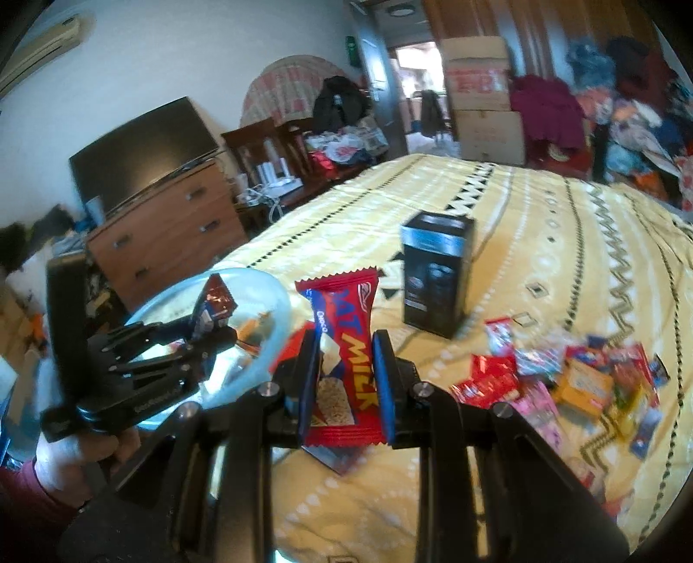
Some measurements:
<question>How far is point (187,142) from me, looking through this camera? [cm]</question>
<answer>roughly 119.3 cm</answer>
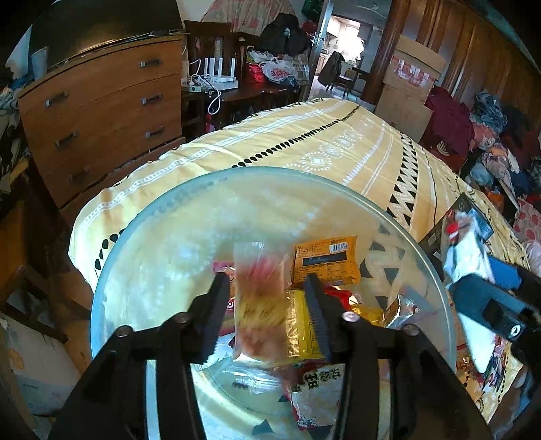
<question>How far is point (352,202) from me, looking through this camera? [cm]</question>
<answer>roughly 26.7 cm</answer>
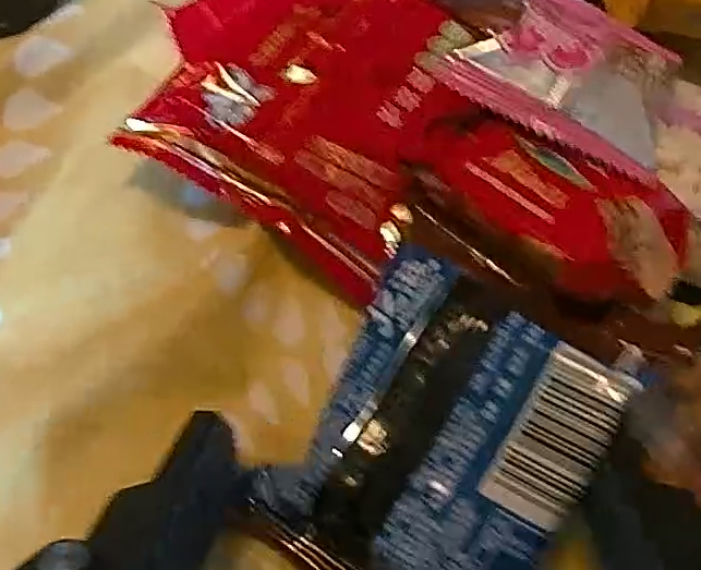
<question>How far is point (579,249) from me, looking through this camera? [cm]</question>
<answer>roughly 12.9 cm</answer>
